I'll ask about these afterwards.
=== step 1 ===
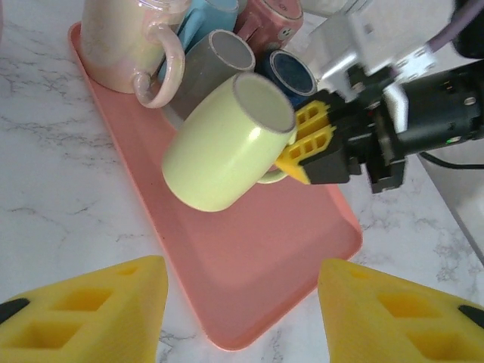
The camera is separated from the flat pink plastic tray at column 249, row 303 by 294 mm.
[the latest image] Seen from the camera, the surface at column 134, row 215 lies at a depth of 277 mm.
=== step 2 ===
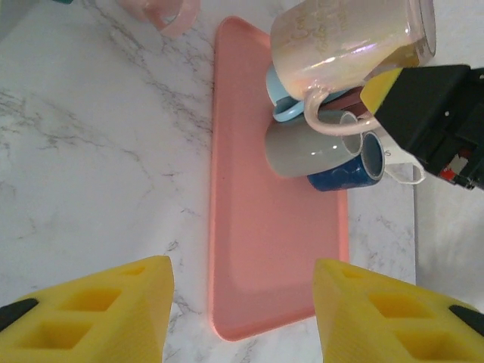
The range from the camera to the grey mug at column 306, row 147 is 353 mm.
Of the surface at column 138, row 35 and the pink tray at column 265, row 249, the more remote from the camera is the pink tray at column 265, row 249.
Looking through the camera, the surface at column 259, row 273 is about 362 mm away.
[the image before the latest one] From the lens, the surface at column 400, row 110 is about 208 mm away.
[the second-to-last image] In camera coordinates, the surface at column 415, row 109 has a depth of 211 mm.
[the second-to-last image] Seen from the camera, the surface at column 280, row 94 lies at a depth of 230 mm.
